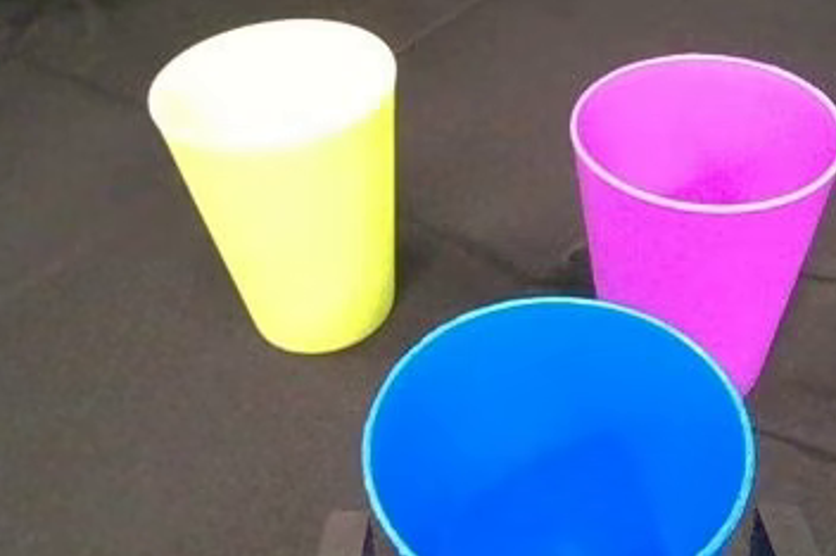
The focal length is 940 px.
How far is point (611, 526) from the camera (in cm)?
19.2
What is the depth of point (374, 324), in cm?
28.3
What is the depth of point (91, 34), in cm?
44.5
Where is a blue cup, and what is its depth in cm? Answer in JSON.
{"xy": [559, 447], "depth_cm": 18.5}
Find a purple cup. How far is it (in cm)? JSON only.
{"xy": [708, 153], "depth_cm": 25.6}
